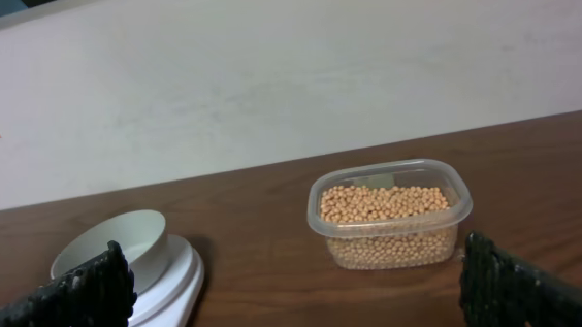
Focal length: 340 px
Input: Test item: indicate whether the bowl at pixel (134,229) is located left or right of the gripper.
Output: Left
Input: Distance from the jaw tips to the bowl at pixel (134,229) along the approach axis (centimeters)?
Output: 26.7 centimeters
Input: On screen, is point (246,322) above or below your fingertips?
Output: Below
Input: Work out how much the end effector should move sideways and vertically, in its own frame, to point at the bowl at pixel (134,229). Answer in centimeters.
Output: 19.4 centimeters left, 18.3 centimeters down
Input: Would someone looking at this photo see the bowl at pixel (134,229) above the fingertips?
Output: Yes
